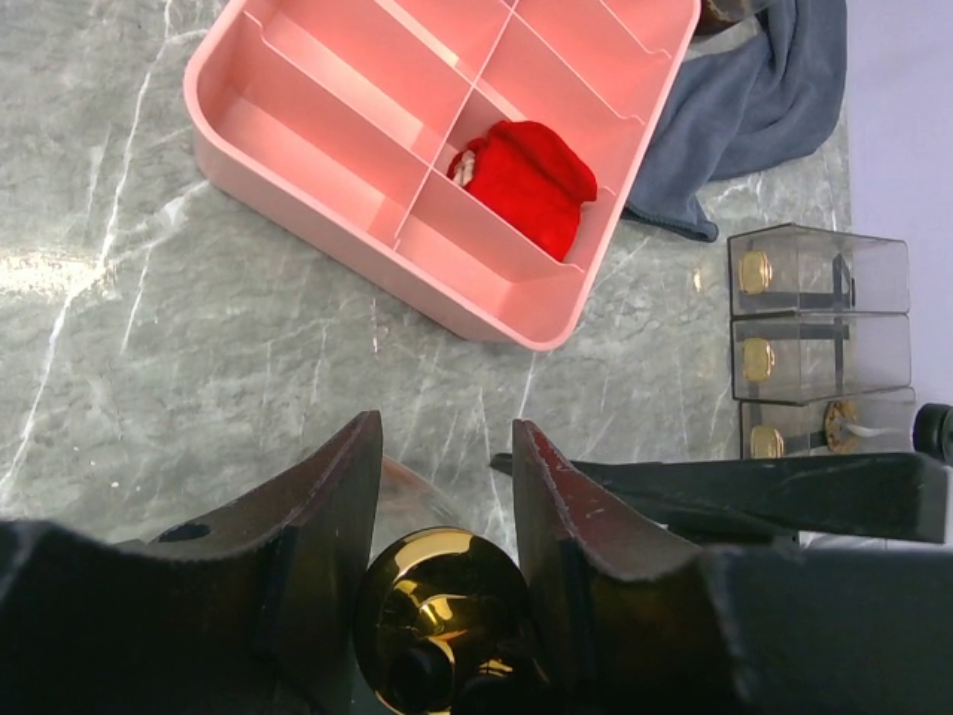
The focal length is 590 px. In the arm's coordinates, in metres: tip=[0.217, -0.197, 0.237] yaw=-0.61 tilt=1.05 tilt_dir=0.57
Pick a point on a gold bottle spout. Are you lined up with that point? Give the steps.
Gold bottle spout: at (431, 598)
Spot straight below the gripper: (256, 406)
Offset right in the picture: about -0.021 m (measured parallel to the ground, though from here the point appears right of the landing spot)
Offset up in the picture: about -0.029 m
Picture right, in the arm's axes = (cos(yaw), sin(yaw)) = (cos(-0.61), sin(-0.61)) = (0.820, -0.573)
Picture up, in the arm's axes = (-sin(yaw), cos(yaw)) = (0.573, 0.820)
Move = offset right * picture right + offset up * picture up = -0.021 * (0.820, -0.573) + (-0.029) * (0.573, 0.820) = (-0.034, -0.012) m
Target = tip + move = (0.217, -0.197) + (-0.034, -0.012) = (0.183, -0.209) m
Distance to move = sqrt((-0.034)^2 + (-0.012)^2) = 0.036 m
Lined up (within 0.02 m)? 0.036 >= 0.02, so no
